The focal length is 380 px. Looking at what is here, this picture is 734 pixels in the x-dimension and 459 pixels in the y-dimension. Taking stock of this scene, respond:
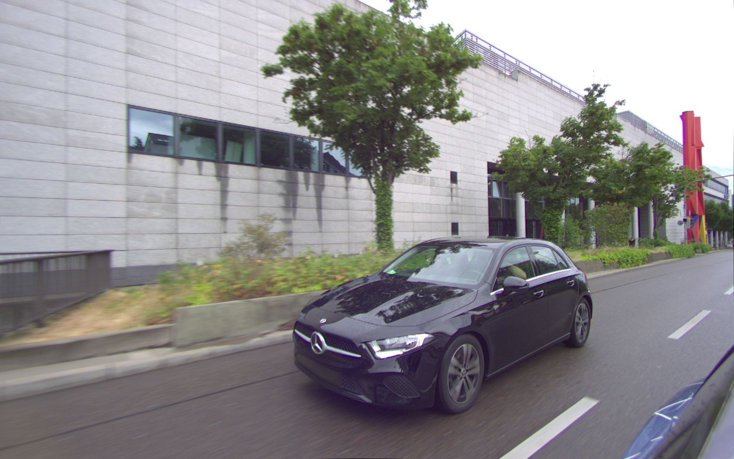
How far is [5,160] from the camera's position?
10.4 metres

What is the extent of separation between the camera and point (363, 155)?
12527mm

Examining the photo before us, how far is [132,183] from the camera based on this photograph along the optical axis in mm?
12271

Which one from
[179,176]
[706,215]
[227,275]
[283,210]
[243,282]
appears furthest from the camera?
[706,215]

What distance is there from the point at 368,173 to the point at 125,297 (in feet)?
26.2

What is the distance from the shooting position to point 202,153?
572 inches

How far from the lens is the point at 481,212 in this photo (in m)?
24.9

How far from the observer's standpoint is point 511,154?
20130 millimetres

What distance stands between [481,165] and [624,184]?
10780mm

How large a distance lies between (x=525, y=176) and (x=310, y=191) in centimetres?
1254

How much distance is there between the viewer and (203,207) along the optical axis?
44.8 ft

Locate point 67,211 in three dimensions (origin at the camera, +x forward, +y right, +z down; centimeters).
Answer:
(1118, -869, -39)

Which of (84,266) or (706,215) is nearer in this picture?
(84,266)

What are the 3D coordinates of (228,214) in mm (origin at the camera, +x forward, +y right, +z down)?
(14257, -5001, -392)

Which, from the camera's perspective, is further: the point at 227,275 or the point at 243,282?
the point at 227,275

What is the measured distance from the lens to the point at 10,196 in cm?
1040

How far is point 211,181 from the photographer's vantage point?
13.9 metres

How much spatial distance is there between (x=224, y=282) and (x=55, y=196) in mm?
9096

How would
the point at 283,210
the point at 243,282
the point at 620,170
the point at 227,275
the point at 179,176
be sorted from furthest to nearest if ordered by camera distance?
the point at 620,170 → the point at 283,210 → the point at 179,176 → the point at 227,275 → the point at 243,282

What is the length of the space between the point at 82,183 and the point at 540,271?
503 inches

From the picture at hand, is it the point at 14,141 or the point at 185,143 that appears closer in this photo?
the point at 14,141

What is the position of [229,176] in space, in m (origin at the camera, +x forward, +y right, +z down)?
(14.27, -4.98, -1.76)

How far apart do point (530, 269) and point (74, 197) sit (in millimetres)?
12674
